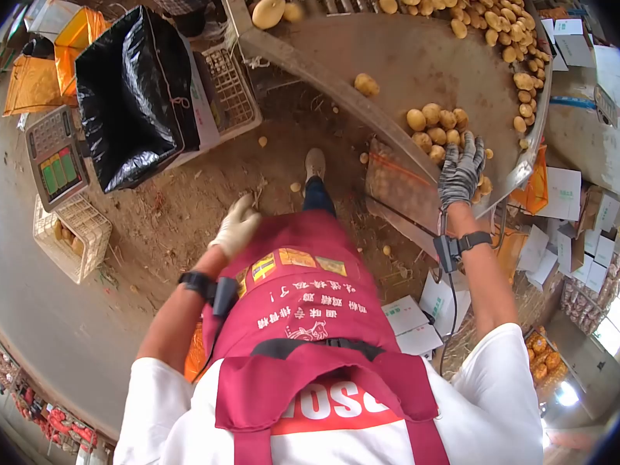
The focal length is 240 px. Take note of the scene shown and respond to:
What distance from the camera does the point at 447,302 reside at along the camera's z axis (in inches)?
48.85

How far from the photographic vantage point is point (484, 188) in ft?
1.48

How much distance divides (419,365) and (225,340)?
26.1 cm

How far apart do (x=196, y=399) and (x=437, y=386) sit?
24.5cm

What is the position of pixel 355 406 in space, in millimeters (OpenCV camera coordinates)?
(41, 151, 163)

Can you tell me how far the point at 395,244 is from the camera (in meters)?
1.31

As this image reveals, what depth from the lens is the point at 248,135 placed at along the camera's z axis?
0.98 m

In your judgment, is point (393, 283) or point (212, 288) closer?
point (212, 288)

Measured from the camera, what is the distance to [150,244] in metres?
1.14

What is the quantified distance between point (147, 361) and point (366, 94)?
0.49m

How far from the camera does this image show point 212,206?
110.2cm

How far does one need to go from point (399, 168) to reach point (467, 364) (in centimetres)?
78.1

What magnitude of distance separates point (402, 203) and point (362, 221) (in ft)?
1.22

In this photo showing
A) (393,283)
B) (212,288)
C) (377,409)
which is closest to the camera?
(377,409)

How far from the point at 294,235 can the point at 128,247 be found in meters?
1.17

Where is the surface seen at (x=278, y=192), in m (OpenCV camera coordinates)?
(-0.150, -0.190, 1.120)

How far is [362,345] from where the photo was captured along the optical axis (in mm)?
271

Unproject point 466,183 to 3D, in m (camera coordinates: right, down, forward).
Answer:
(0.288, -0.088, 0.361)

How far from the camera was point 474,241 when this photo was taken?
1.083 feet

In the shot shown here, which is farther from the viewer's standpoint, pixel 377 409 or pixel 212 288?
pixel 212 288

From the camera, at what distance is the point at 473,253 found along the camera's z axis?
32.5 cm

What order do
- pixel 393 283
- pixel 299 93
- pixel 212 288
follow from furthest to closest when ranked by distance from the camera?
pixel 393 283
pixel 299 93
pixel 212 288
